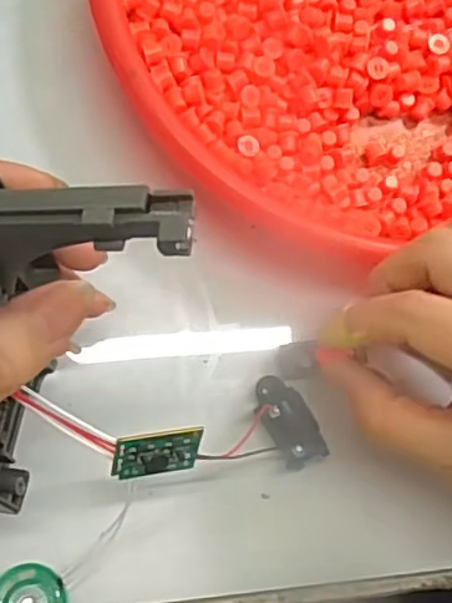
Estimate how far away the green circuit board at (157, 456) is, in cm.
22.3
